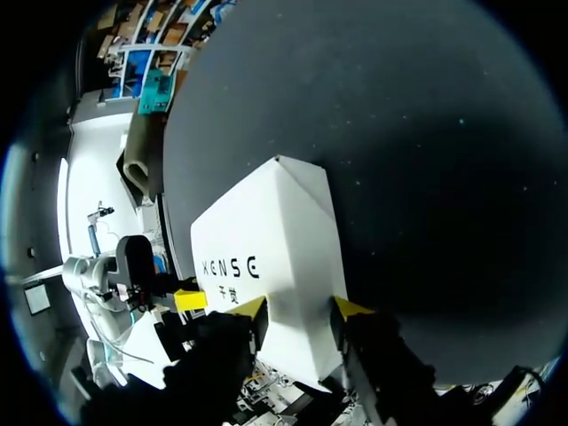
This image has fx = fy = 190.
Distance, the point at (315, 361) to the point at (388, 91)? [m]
~0.171 m
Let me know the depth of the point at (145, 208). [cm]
The depth is 115.9 cm.
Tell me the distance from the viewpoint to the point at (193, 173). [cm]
I'd say 31.4 cm.
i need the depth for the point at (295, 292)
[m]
Around 0.092 m.
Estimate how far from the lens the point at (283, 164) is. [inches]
About 3.7 in from the camera.
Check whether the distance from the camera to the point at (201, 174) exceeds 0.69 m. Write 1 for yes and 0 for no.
0
